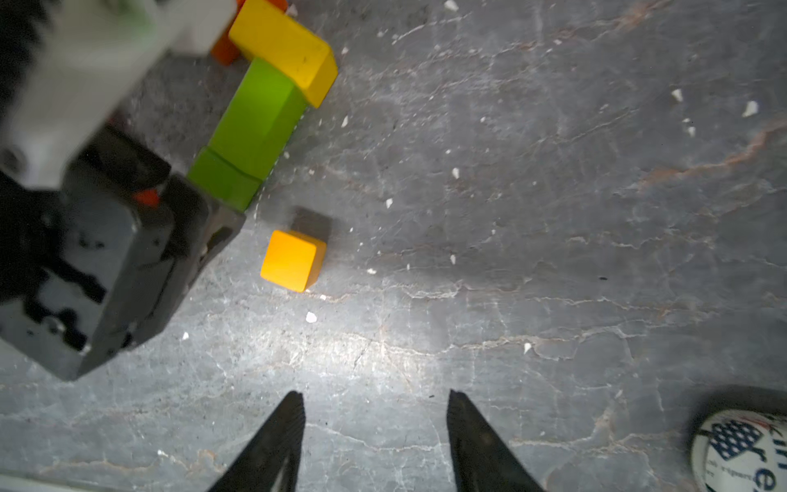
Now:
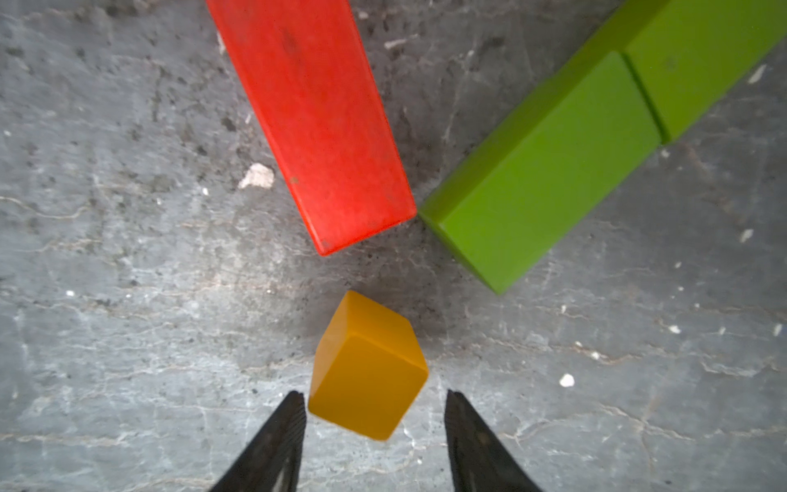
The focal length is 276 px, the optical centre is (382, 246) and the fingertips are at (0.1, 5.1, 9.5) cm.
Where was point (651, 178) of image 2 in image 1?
[309, 185]
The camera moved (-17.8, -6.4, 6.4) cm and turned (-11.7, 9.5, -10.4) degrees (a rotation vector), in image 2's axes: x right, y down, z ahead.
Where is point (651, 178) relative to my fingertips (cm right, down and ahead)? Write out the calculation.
In image 1: (309, 185)
Lens distortion: small
Corrected for the turn = (309, 185) rotated by (11.7, -9.5, 10.4) degrees = (269, 98)
Shift in x = 269 - 651 = -382 px
Pixels from centre = 269 - 382 = -113 px
Depth = (focal length * move right - pixels from centre * move ahead) / shift = (276 * (-17.8) - (-113) * 6.4) / (-382) = (-4912.8 - (-723.2)) / (-382) = -4189.6 / (-382) = 11.0 cm
Right of the camera ≈ 10.8 cm
Down from the camera ≈ -2.5 cm
Offset = (right, down, depth) - fingertips = (10.8, -2.5, 11.0) - (0.1, 5.1, 9.5) = (10.7, -7.6, 1.5) cm
Would the fingertips close on that exact spot? no
